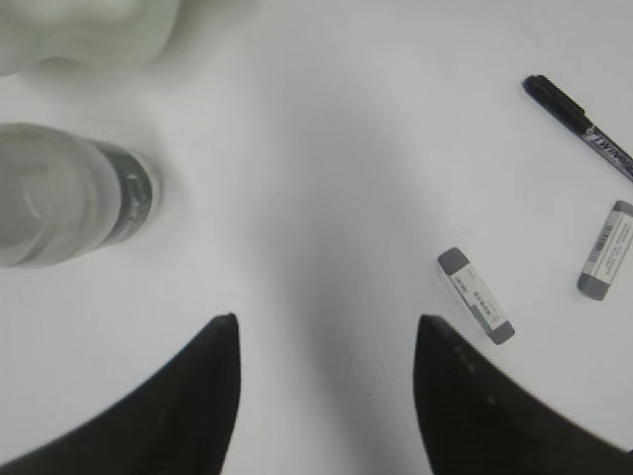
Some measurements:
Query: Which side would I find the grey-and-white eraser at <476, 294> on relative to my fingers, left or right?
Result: right
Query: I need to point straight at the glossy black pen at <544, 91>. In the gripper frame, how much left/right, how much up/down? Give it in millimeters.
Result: right 135 millimeters, up 39 millimeters
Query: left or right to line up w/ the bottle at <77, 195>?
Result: left
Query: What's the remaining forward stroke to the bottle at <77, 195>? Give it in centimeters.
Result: 7.0 centimeters
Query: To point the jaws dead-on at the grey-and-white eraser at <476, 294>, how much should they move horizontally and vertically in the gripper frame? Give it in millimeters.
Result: right 99 millimeters, down 84 millimeters
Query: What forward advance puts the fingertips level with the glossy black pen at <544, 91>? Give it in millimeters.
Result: 207 millimeters
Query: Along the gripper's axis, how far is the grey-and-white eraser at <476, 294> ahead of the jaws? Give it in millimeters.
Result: 176 millimeters
